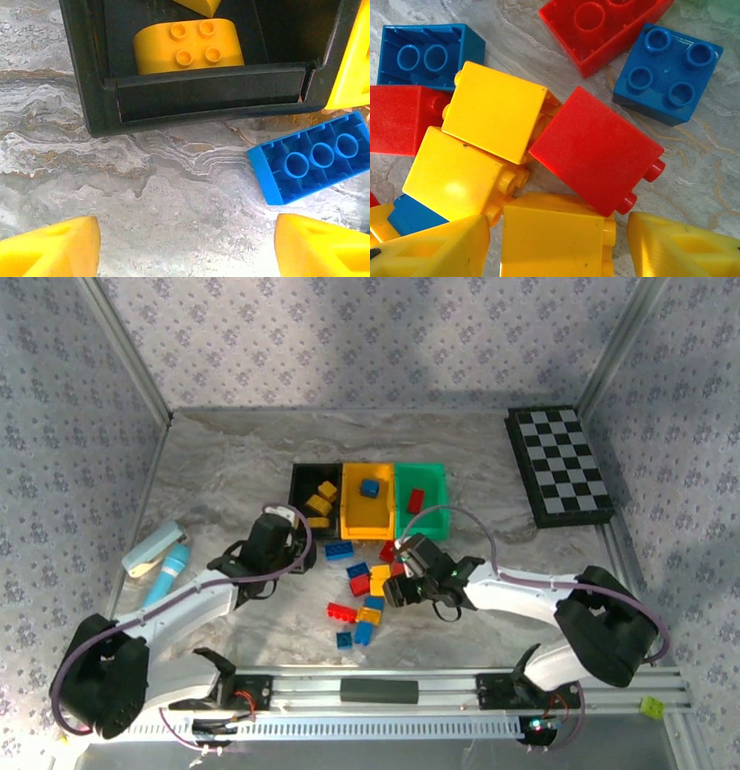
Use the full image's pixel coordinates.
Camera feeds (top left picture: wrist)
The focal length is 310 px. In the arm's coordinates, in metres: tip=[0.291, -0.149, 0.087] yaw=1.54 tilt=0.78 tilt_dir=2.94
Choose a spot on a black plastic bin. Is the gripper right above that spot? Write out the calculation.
Black plastic bin: pixel (209, 89)
Where the gripper would land: (163, 226)
Gap right in the image ≈ 0.016 m
Gap up in the image ≈ 0.061 m
Image right, in the arm's axes = (cos(yaw), sin(yaw)) = (cos(1.54), sin(1.54)) = (0.031, 1.000)
Image up, in the arm's axes = (-sin(yaw), cos(yaw)) = (-1.000, 0.031)
Move = gap right × image right + gap up × image up = 0.016 × (0.031, 1.000) + 0.061 × (-1.000, 0.031) = (-0.061, 0.018) m
Target = tip + move = (0.291, -0.149) + (-0.061, 0.018) = (0.230, -0.131) m
Distance to move = √((-0.061)² + 0.018²) = 0.064 m
Lined up (within 0.02 m)? 0.064 ≥ 0.02, so no
